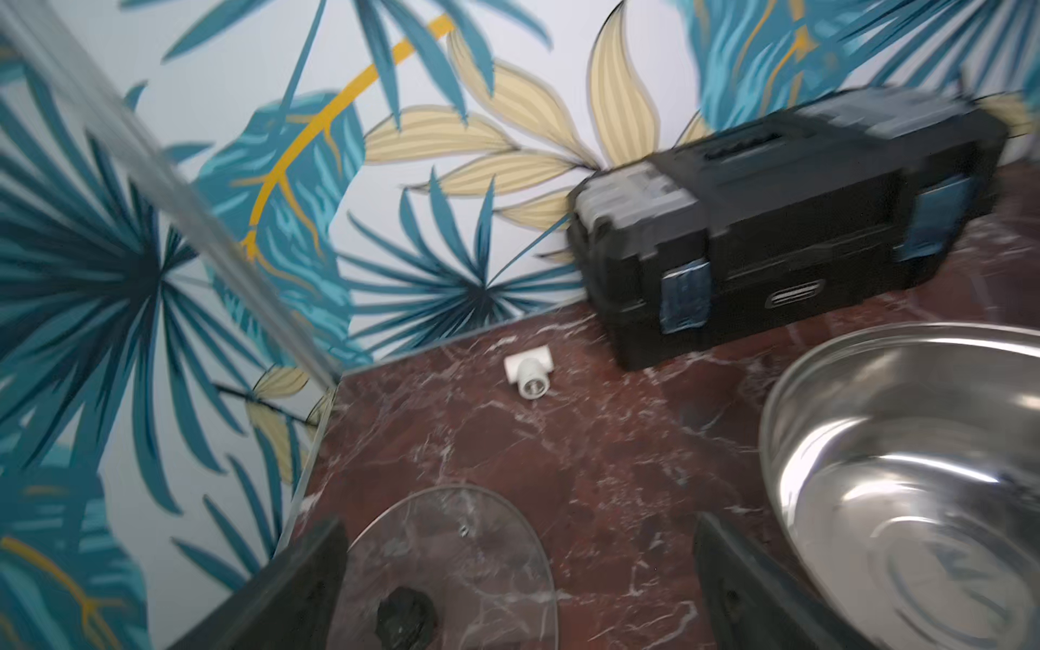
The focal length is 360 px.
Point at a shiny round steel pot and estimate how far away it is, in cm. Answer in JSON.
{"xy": [901, 434], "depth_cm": 30.5}
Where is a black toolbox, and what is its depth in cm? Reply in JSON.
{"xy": [788, 218], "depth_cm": 35.3}
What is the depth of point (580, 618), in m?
0.30
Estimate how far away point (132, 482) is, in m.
0.34
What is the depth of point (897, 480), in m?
0.31
